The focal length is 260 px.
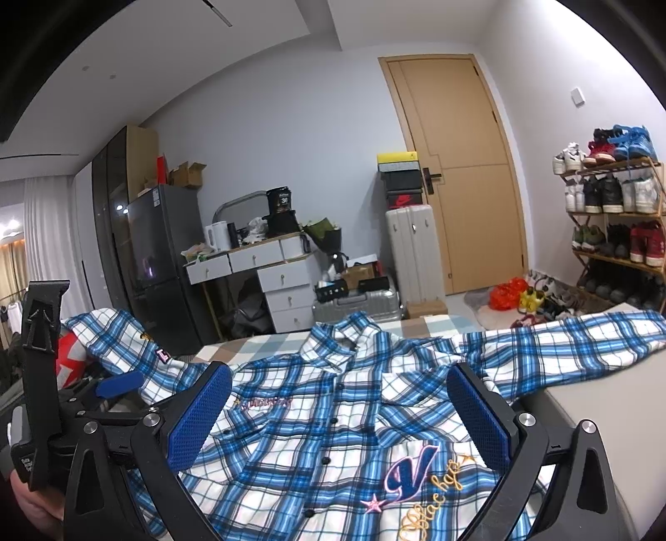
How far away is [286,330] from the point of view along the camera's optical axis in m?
1.657

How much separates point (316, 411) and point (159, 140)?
115.11 inches

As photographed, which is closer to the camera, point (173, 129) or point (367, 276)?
point (367, 276)

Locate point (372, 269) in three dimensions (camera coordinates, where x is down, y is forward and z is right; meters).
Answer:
(-0.115, 1.497, 0.182)

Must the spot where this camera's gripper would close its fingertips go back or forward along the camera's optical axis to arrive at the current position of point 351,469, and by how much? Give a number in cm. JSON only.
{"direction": "forward", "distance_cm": 11.1}

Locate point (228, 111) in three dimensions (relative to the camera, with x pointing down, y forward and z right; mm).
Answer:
(-1577, 1721, -1000)

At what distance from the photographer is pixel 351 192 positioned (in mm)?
1802

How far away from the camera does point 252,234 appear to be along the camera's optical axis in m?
1.589

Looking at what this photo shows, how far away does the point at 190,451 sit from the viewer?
64 mm

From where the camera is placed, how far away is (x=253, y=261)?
1553mm

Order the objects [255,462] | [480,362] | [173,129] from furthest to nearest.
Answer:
[173,129], [480,362], [255,462]

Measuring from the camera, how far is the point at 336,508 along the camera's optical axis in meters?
0.184

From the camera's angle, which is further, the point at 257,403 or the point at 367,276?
the point at 367,276

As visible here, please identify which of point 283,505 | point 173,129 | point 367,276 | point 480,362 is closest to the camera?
point 283,505

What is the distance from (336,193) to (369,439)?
5.838ft

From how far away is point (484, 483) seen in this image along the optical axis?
16.3cm

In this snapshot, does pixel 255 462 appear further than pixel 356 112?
No

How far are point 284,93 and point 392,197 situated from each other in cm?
134.7

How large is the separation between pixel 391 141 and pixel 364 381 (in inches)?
71.41

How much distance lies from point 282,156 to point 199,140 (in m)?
0.915

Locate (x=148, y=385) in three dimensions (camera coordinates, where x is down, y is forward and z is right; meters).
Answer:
(0.172, 0.337, -0.342)

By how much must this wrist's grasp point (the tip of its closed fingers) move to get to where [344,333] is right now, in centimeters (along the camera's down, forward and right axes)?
(5.9, 42.3, 0.6)

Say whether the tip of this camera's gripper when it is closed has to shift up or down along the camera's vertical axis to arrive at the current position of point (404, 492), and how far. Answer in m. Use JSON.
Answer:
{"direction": "down", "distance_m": 0.165}

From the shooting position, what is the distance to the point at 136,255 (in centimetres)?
162.4

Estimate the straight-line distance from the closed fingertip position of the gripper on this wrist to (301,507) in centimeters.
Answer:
20.6

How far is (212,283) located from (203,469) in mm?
1785

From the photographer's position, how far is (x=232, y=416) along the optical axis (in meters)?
0.362
